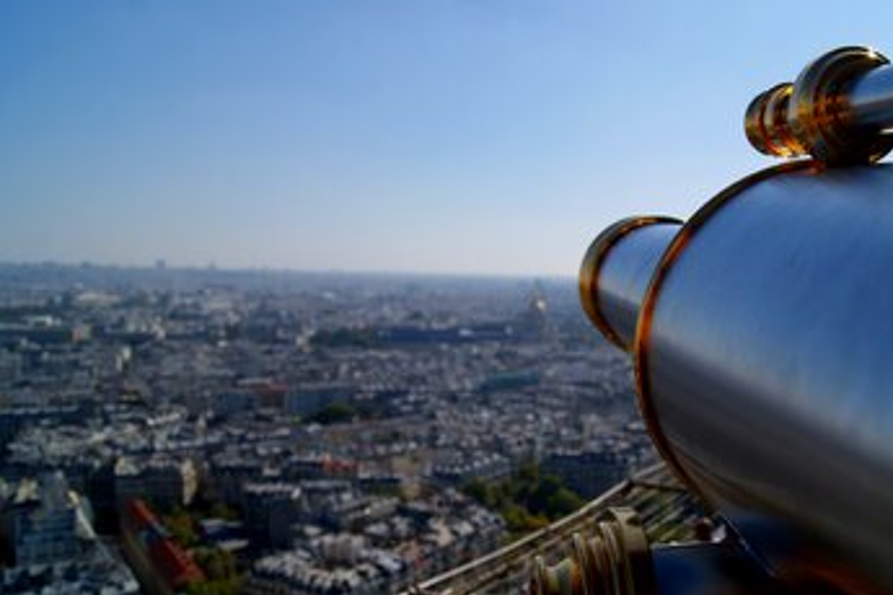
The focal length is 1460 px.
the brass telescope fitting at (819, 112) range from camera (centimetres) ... 50.1
